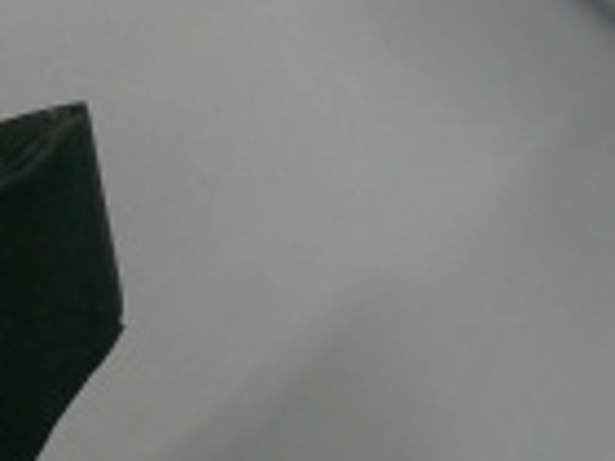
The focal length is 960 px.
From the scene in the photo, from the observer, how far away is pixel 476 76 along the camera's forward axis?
17.2 cm

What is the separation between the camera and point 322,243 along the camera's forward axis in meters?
0.157

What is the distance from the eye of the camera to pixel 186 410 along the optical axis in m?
0.145

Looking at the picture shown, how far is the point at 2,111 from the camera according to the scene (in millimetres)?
166

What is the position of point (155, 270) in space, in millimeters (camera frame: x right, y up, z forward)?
(-22, -6, 154)

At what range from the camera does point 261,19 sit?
17.6 cm

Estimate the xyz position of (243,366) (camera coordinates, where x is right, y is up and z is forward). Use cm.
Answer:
(-0.9, -2.0, 14.8)

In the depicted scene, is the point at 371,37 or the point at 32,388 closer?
the point at 32,388

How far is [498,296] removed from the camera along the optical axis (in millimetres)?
154

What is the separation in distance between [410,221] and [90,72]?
6.0 cm

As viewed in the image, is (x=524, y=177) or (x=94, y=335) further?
(x=524, y=177)

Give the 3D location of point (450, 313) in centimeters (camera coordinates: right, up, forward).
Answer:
(2.3, -1.3, 15.2)

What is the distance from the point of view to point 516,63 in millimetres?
174

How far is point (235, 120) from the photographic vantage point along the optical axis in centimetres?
16.6

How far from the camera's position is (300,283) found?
0.154 meters

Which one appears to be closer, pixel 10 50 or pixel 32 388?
pixel 32 388

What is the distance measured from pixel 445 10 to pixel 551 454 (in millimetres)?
85

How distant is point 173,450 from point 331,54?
0.073 metres

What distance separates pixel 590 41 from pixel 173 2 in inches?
3.08

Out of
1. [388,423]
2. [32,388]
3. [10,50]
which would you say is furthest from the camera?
[10,50]

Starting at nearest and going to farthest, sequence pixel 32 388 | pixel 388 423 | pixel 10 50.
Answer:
pixel 32 388 < pixel 388 423 < pixel 10 50

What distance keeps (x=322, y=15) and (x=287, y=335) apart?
62mm

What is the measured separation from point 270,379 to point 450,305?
0.100 ft
